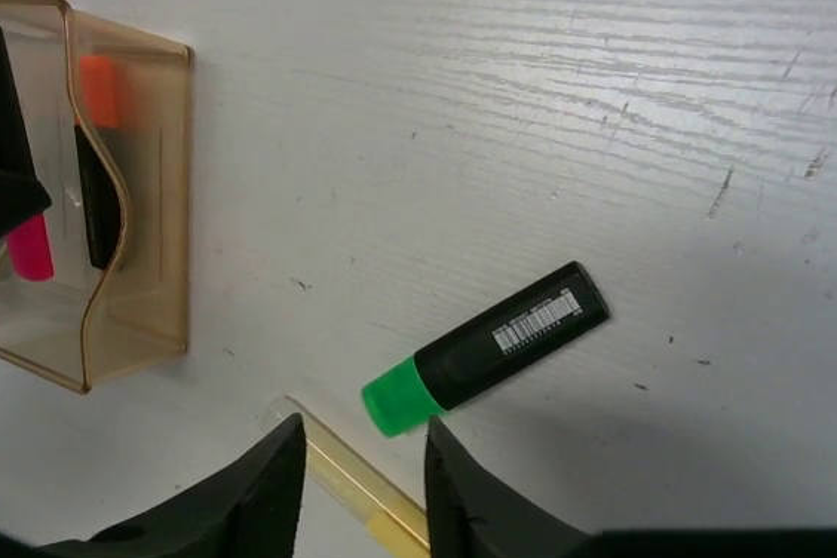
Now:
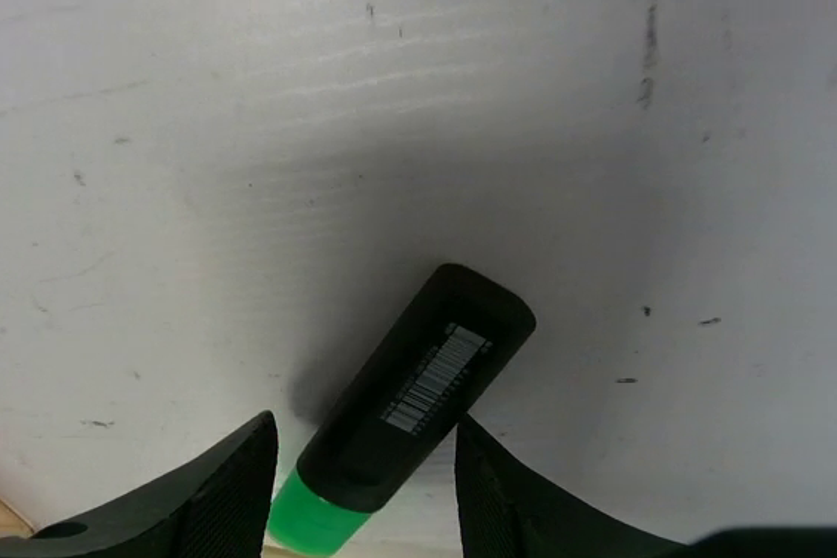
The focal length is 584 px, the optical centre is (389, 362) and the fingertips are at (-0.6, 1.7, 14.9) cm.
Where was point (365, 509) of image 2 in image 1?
[443, 403]
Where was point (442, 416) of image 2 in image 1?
[528, 348]
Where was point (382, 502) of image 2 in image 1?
[456, 402]
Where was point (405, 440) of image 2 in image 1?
[497, 356]
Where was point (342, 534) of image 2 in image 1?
[416, 418]
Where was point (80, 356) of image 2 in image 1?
[329, 234]
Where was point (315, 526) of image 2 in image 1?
[403, 403]
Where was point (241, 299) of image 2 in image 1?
[450, 237]
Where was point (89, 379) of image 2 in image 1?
[322, 250]
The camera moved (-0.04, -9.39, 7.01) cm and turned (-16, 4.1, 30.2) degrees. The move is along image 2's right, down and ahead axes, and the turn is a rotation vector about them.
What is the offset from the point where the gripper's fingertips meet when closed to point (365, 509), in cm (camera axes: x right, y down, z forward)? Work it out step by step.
Same point in image 1: (443, 403)
Lens distortion: small
Corrected for the turn = (443, 403) rotated by (16, -4.1, -30.2) degrees = (374, 223)
Disparity in y = 223 − 509 = -286 px
Pixels from centre = 223 − 362 = -139 px
Depth = (focal length × move down − pixels from centre × move ahead) / disparity = (584 × (-9.39) − (-139) × 7.01) / (-286) = (-5483.76 − (-974.39)) / (-286) = -4509.37 / (-286) = 15.8 cm
Right of the camera = (x − centre x) × depth / focal length = (365 − 389) × 15.8 / 584 = -0.6 cm
Down from the camera = (y − centre y) × depth / focal length = (509 − 362) × 15.8 / 584 = 4.0 cm
Offset = (right, down, depth) − fingertips = (-0.6, 4.0, 15.8) − (-0.6, 1.7, 14.9) = (0.0, 2.3, 0.9) cm
Between the fingers? no
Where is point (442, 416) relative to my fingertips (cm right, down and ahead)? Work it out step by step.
Same point in image 1: (528, 348)
Lens distortion: small
Corrected for the turn = (528, 348) rotated by (16, -4.1, -30.2) degrees = (423, 126)
Disparity in y = 126 − 416 = -290 px
Pixels from centre = 126 − 362 = -236 px
Depth = (focal length × move down − pixels from centre × move ahead) / disparity = (584 × (-9.39) − (-236) × 7.01) / (-290) = (-5483.76 − (-1654.36)) / (-290) = -3829.4 / (-290) = 13.2 cm
Right of the camera = (x − centre x) × depth / focal length = (442 − 389) × 13.2 / 584 = 1.2 cm
Down from the camera = (y − centre y) × depth / focal length = (416 − 362) × 13.2 / 584 = 1.2 cm
Offset = (right, down, depth) − fingertips = (1.2, 1.2, 13.2) − (-0.6, 1.7, 14.9) = (1.8, -0.5, -1.7) cm
Between the fingers? maybe
